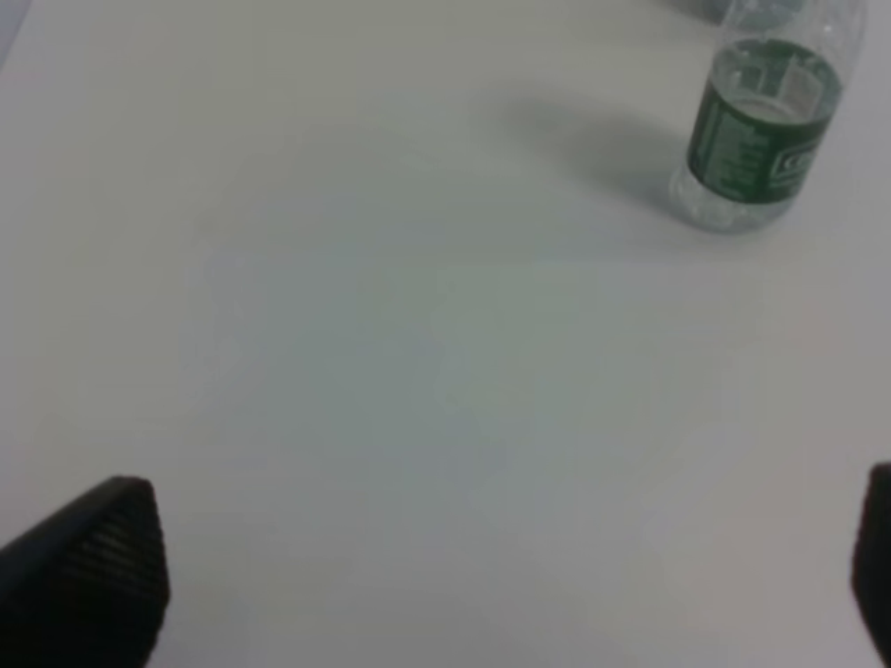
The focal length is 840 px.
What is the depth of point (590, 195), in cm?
46.8
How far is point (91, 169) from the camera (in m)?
0.482
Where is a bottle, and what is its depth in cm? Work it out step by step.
Pixel: (759, 139)
Edge pixels: (704, 88), (827, 127)
Apparent span = √((827 − 704)² + (127 − 88)²) = 129 px
Actual span ≈ 5.7 cm
Distance from the camera = focal length × actual span / apparent span = 840 × 5.7 / 129 = 37.1 cm
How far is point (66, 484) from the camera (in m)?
0.355
